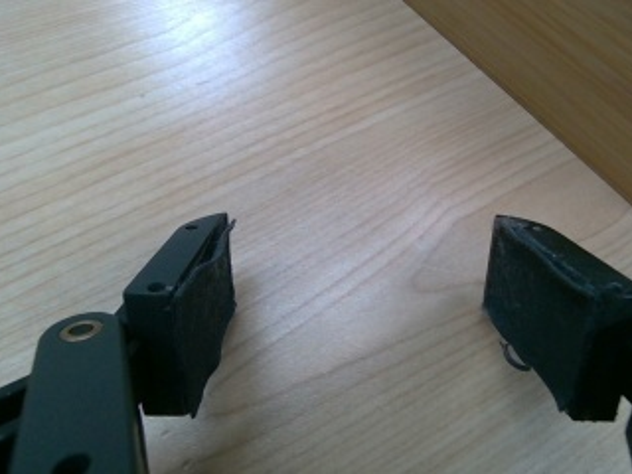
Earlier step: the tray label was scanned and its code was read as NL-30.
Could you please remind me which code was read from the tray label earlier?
The code was NL-30.

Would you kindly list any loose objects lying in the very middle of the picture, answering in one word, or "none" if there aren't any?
None

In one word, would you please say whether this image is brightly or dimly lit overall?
Brightly

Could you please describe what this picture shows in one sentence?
Two dark gripper fingers are held apart over a pale wood-grain surface, with a browner wood-grain area in the top right corner.

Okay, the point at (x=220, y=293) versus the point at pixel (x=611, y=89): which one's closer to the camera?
point at (x=220, y=293)

